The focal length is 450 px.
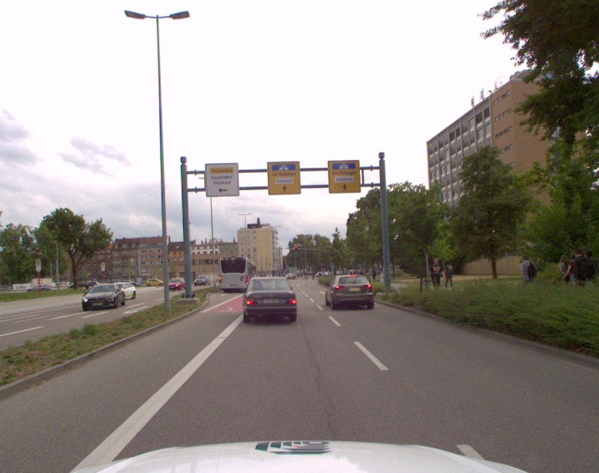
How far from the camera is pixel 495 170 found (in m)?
37.1

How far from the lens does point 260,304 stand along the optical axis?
43.0 feet

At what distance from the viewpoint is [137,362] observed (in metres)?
7.62

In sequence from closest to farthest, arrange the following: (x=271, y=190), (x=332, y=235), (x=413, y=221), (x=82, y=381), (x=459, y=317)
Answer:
(x=82, y=381) → (x=459, y=317) → (x=413, y=221) → (x=271, y=190) → (x=332, y=235)

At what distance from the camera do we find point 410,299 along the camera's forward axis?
18.3 metres

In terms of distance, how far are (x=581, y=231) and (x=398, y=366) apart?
68.0 feet

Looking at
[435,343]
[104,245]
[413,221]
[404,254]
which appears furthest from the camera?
[104,245]

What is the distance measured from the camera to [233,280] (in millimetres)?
39535

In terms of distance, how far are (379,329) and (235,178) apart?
1458 cm

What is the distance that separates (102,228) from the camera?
61072 mm

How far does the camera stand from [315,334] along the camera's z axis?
11.0 metres

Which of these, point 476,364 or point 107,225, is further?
point 107,225

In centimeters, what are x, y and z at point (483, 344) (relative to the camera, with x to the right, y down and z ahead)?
(360, 211, 883)

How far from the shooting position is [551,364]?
22.7 feet

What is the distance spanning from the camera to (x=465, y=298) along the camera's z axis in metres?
11.9

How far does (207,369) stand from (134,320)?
805cm

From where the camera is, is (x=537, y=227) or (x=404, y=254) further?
(x=404, y=254)

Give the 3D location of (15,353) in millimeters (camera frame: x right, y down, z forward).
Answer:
(-5587, 2269, 8514)

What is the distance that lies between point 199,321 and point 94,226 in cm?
5125

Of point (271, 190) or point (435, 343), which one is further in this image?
point (271, 190)

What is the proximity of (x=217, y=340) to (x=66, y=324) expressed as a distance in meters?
9.63

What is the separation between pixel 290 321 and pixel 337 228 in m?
32.4

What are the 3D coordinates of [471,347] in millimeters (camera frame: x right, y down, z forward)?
(3245, 2095, 8526)
